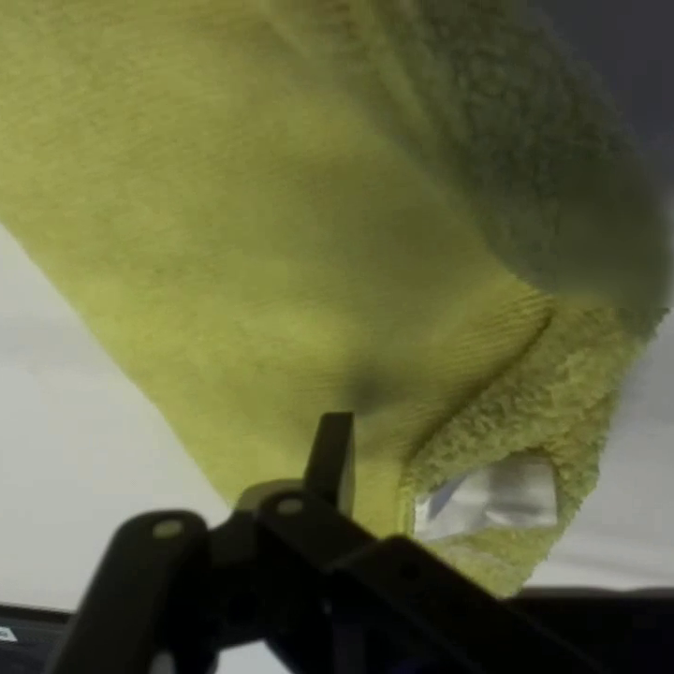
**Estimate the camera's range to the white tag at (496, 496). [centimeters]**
17.3 cm

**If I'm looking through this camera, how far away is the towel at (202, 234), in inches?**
6.1 in

